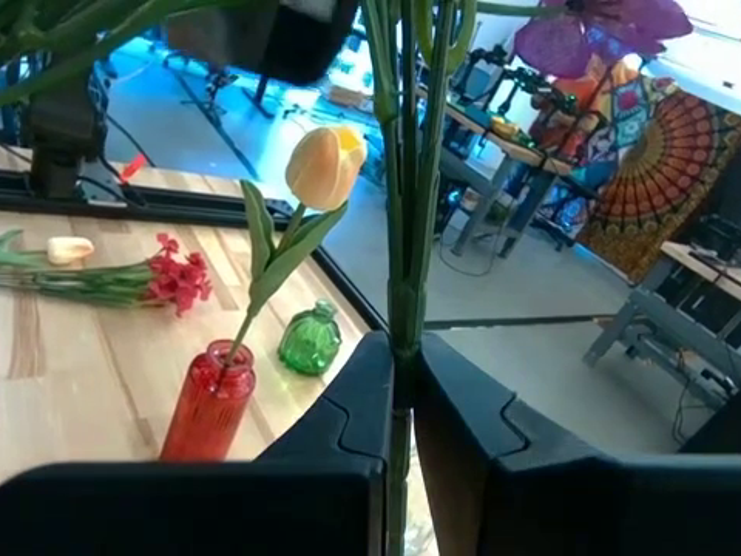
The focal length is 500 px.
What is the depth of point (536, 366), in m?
2.751
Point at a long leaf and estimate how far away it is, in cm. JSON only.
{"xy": [258, 216], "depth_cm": 26.7}
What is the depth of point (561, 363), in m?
2.910
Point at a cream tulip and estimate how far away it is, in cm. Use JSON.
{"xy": [329, 152], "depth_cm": 22.3}
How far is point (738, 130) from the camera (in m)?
4.130
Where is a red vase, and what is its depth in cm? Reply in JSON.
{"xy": [216, 391], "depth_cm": 36.3}
